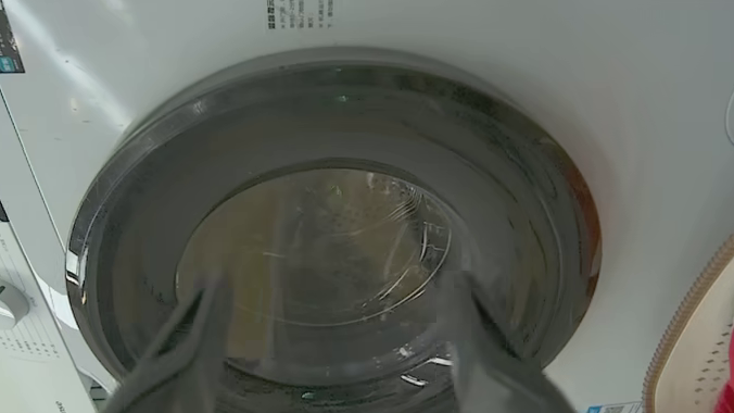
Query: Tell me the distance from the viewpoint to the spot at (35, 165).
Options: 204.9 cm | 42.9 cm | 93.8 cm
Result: 42.9 cm
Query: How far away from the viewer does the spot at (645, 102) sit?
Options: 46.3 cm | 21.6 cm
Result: 46.3 cm
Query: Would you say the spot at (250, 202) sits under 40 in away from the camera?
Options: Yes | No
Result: Yes
